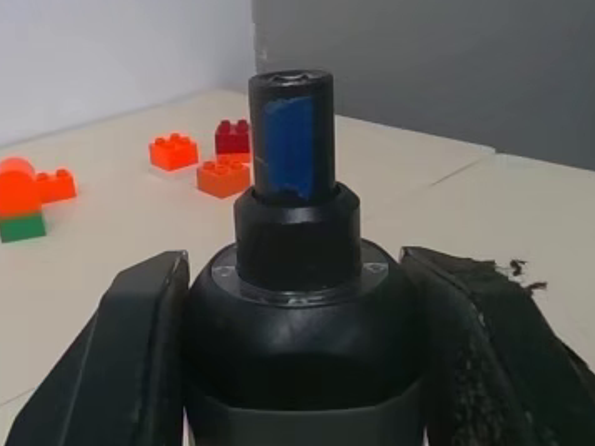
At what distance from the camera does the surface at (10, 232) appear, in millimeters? 451
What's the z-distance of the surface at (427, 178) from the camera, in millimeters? 535
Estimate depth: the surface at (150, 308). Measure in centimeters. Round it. 8
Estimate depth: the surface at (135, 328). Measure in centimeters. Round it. 7
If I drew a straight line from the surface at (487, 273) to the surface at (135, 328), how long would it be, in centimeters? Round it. 4
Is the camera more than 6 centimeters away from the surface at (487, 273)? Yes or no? Yes
